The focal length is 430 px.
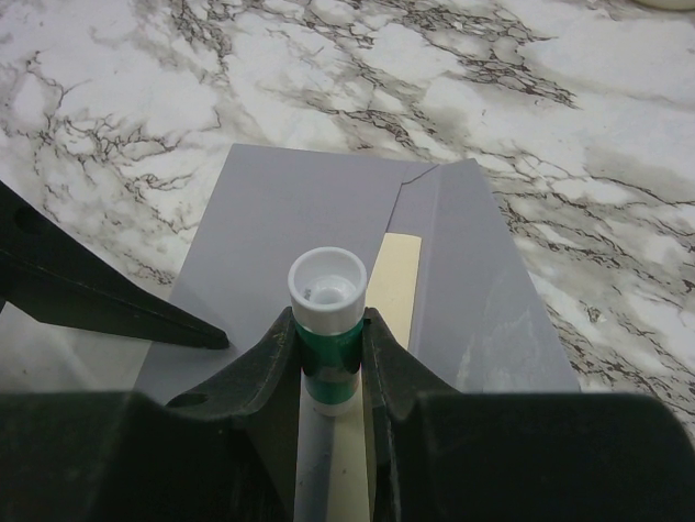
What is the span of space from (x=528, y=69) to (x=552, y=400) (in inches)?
10.05

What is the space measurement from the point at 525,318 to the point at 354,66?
6.87 inches

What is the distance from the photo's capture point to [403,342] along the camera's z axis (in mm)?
174

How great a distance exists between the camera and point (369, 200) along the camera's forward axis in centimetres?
20.8

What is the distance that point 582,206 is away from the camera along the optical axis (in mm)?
197

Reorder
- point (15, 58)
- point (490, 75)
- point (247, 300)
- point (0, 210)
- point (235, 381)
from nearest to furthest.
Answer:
point (235, 381)
point (0, 210)
point (247, 300)
point (490, 75)
point (15, 58)

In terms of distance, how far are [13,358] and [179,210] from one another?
0.096 metres

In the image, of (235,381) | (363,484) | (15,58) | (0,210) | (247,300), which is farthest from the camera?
(15,58)

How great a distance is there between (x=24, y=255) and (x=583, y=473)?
0.143 m

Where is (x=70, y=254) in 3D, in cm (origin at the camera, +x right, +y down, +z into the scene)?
(-8.6, -0.2, 13.3)

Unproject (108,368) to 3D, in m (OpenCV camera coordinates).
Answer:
(-0.100, 0.045, 0.179)

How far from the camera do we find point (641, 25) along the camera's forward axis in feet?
0.828

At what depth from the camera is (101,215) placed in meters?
0.218

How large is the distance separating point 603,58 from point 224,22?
0.237 metres

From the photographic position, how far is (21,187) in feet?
0.762

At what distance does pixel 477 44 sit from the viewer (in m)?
0.256

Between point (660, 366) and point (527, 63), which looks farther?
point (527, 63)

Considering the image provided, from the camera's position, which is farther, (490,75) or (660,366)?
(490,75)

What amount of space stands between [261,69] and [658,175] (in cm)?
22.2

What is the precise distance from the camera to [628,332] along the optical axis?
168mm

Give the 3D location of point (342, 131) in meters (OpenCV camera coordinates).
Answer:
(-0.003, -0.069, 0.231)

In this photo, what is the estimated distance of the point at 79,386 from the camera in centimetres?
17.7

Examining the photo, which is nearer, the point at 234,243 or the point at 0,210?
the point at 0,210
